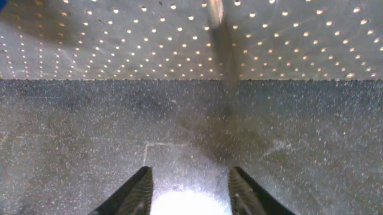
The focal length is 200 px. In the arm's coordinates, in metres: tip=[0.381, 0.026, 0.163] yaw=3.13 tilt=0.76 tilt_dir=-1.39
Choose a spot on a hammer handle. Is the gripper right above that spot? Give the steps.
Hammer handle: pixel (217, 10)
Where the gripper would land: (212, 164)
Gap right in the picture ≈ 0.012 m
Gap up in the picture ≈ 0.127 m
Picture right, in the arm's axes = (cos(yaw), sin(yaw)) = (cos(3.13), sin(3.13)) = (-1.000, 0.012)
Picture up, in the arm's axes = (-sin(yaw), cos(yaw)) = (-0.012, -1.000)
Move = gap right × picture right + gap up × picture up = 0.012 × (-1.000, 0.012) + 0.127 × (-0.012, -1.000) = (-0.014, -0.127) m
New position = tip + move = (0.381, 0.026) + (-0.014, -0.127) = (0.367, -0.101) m
Length of the move = √((-0.014)² + (-0.127)²) = 0.128 m
Lined up (within 0.02 m)? 0.128 ≥ 0.02, so no
